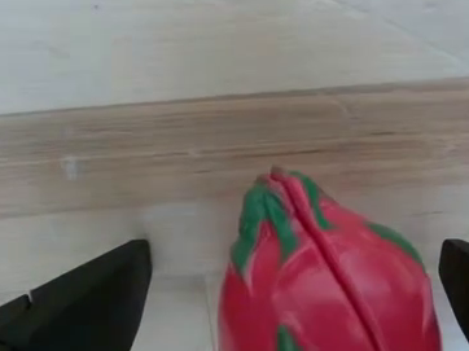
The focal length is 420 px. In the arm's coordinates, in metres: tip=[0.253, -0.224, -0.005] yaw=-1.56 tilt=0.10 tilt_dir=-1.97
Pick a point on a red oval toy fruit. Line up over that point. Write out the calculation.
Red oval toy fruit: pixel (329, 336)
Going straight down, the gripper lands at: (298, 262)
Gap right in the picture ≈ -0.001 m
Gap up in the picture ≈ 0.008 m (as if seen from straight overhead; perspective puts the point's pixel below the landing spot)
Picture right, in the arm's axes = (cos(yaw), sin(yaw)) = (cos(-1.56), sin(-1.56)) = (0.011, -1.000)
Picture up, in the arm's axes = (-sin(yaw), cos(yaw)) = (1.000, 0.011)
Move = gap right × picture right + gap up × picture up = -0.001 × (0.011, -1.000) + 0.008 × (1.000, 0.011) = (0.008, 0.001) m
Target = tip + move = (0.253, -0.224) + (0.008, 0.001) = (0.261, -0.223) m
Distance to move = √(0.008² + 0.001²) = 0.008 m
Lined up before the move (within 0.02 m)? 0.008 < 0.02, so yes
